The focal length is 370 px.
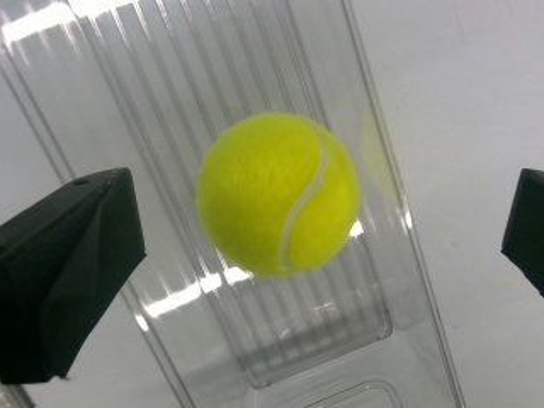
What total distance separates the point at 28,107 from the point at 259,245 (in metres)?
0.131

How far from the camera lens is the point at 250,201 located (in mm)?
128

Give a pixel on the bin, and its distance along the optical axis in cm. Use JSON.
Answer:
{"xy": [330, 305], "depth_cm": 21.0}

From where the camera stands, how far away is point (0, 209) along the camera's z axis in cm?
18.9

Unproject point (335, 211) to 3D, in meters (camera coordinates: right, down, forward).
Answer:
(0.023, 0.003, 0.129)

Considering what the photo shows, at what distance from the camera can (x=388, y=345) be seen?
8.63 inches

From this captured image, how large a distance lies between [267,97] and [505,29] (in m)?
0.131

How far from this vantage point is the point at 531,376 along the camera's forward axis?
0.233 metres

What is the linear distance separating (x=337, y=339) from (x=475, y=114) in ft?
0.491

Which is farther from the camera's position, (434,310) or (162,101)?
(434,310)

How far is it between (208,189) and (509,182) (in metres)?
0.173

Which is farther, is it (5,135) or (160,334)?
(160,334)

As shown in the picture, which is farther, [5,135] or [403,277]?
[403,277]

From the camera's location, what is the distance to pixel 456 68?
7.30 inches

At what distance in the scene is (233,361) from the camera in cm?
21.4

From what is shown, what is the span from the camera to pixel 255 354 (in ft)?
0.702

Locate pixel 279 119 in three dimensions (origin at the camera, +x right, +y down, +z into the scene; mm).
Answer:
(3, -31, 138)

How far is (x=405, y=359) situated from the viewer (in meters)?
0.222
